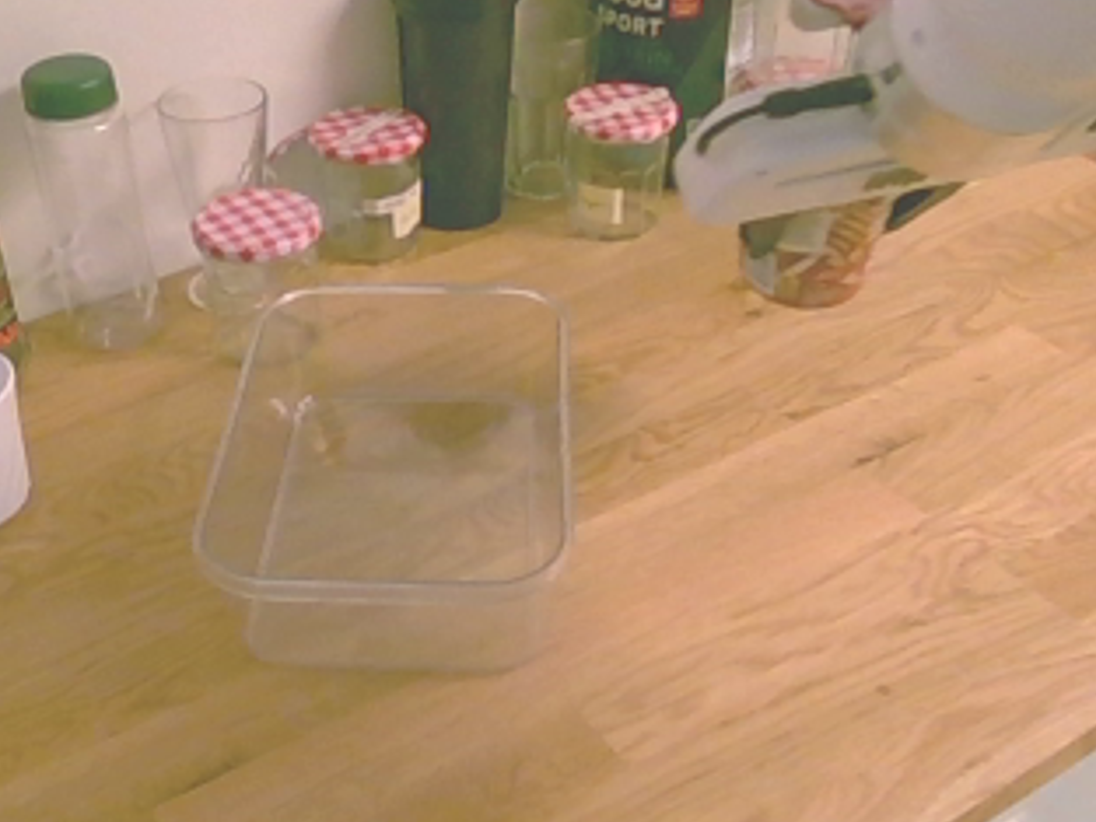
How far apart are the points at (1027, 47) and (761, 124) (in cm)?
10.7
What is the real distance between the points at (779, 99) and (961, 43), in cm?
8.2
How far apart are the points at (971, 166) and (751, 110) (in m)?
0.09
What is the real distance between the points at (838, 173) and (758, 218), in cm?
4.0
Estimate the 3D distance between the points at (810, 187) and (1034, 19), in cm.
15.2
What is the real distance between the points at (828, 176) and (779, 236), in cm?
8.4
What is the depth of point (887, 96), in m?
0.51
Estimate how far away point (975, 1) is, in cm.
44.5
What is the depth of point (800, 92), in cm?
55.1
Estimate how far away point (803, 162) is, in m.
0.55
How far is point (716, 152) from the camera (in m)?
0.55
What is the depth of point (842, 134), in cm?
54.8
